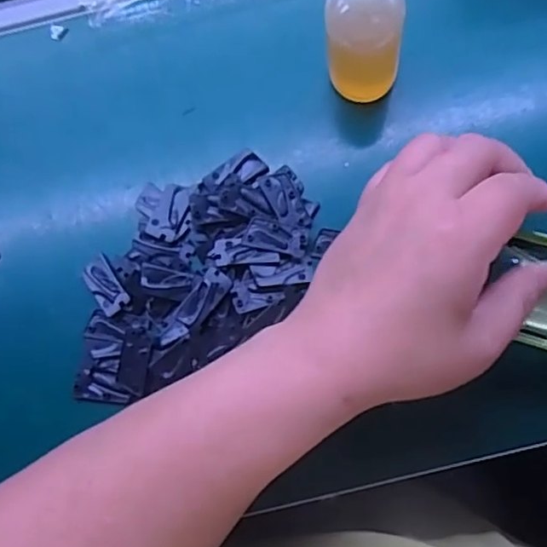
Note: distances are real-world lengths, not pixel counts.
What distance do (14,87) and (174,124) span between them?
96 millimetres

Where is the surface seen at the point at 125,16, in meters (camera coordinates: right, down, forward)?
(-0.085, -0.149, 0.370)

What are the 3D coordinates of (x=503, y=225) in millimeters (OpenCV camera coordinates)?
(95, -20, 245)

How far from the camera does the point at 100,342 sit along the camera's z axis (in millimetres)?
338

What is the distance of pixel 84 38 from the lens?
0.371m

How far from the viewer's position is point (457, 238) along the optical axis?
0.240 m

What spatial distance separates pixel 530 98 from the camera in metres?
0.337

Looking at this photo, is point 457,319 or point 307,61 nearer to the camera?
point 457,319

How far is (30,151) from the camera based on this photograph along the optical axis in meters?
0.360

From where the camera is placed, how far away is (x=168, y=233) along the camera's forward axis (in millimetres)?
340

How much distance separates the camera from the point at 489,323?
0.839 feet

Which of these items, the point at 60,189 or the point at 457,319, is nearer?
the point at 457,319

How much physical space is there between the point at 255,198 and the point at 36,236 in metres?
0.126

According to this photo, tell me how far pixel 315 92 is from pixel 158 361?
175mm

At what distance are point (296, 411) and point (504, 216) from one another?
0.387 ft

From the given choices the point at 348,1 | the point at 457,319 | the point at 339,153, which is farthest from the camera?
the point at 339,153

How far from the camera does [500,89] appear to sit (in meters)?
0.341

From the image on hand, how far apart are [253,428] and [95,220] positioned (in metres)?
0.165

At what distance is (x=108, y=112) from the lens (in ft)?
1.193

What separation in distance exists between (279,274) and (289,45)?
135mm

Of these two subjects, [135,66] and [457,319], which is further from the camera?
[135,66]

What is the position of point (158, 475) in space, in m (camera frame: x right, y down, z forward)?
(-0.047, 0.085, 0.253)

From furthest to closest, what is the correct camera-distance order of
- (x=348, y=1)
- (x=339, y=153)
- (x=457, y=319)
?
(x=339, y=153) → (x=348, y=1) → (x=457, y=319)
